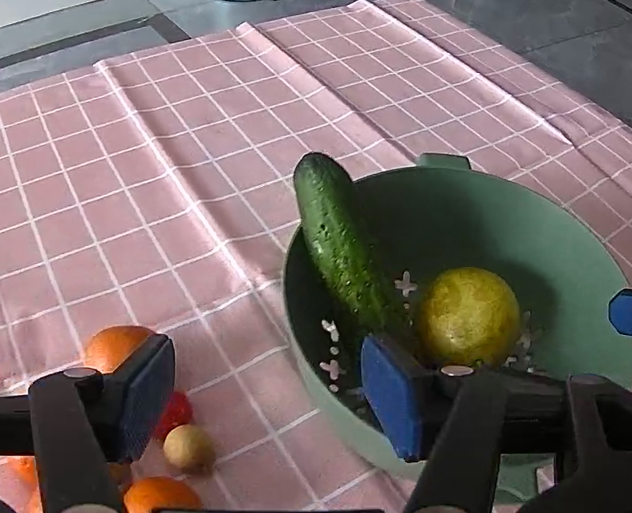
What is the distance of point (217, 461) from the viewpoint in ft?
1.000

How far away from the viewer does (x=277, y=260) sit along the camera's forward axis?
0.402 metres

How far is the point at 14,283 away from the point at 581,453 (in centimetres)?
38.0

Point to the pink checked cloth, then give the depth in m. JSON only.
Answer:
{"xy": [70, 183], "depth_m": 0.441}

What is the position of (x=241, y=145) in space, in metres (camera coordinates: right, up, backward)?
(-0.062, 0.092, -0.490)

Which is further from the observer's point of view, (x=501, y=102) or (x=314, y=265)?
(x=501, y=102)

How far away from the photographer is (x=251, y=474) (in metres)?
0.302

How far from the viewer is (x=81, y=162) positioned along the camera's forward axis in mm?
461

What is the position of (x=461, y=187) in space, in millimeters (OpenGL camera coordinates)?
(91, 42, -364)

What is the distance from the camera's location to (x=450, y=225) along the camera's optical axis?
37.7 cm

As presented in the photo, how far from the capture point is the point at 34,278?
1.227 ft

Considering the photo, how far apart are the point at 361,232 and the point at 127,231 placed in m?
0.194

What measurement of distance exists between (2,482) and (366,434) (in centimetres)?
19.6

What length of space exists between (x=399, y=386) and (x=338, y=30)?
0.605m

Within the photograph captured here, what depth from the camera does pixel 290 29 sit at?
25.31 inches

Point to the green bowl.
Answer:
(617, 279)

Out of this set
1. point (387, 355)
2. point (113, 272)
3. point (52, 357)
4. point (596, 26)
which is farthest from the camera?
point (596, 26)

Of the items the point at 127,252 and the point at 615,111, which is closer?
the point at 127,252

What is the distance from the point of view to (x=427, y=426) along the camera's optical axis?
0.106 metres
